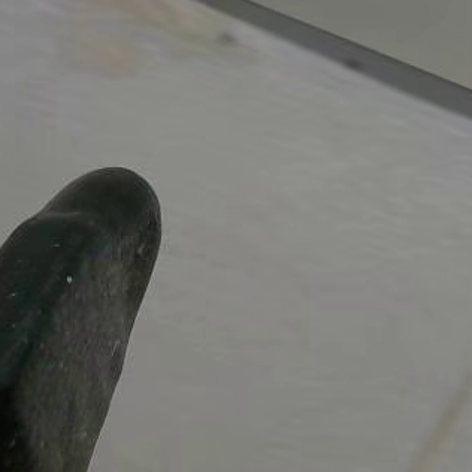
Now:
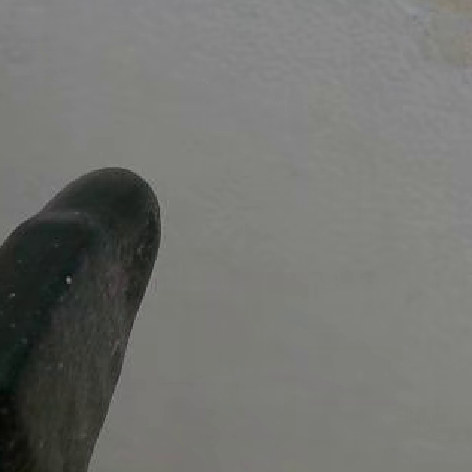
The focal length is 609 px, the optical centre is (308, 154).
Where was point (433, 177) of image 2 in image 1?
hidden
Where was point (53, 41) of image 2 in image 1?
out of view
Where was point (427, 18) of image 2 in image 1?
[63, 18]
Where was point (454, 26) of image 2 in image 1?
[96, 28]
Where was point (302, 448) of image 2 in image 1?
out of view
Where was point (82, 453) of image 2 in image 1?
on the gripper
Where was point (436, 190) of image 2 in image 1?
hidden
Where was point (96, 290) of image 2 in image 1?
on the gripper
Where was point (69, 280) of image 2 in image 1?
on the gripper
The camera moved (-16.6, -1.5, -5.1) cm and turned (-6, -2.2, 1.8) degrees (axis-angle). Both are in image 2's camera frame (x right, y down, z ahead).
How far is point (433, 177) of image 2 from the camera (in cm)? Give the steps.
Same point in image 1: hidden, so can't triangulate
Estimated depth ≈ 36.9 cm
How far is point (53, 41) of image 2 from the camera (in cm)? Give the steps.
Same point in image 1: out of view, so can't triangulate
Estimated depth ≈ 34.4 cm
